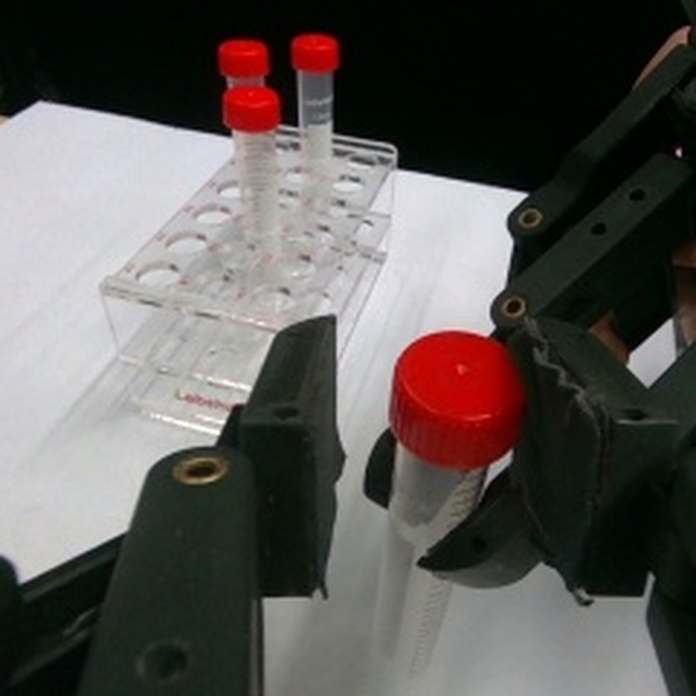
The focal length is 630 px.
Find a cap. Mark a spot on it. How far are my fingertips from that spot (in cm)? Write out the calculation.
Where the fingertips would meet: at (424, 391), depth ≈ 11.4 cm
Cap: at (459, 392), depth ≈ 9.6 cm
Ahead = object depth - fingertip depth = 9.6 - 11.4 = -1.8 cm
Right of the fingertips ≈ 0.4 cm
Down from the fingertips ≈ -0.1 cm
Distance = √(ahead² + right² + down²) = √((-1.8)² + 0.4² + (-0.1)²) = 1.8 cm
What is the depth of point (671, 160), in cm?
13.0
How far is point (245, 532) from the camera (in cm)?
6.2
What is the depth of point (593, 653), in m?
0.22
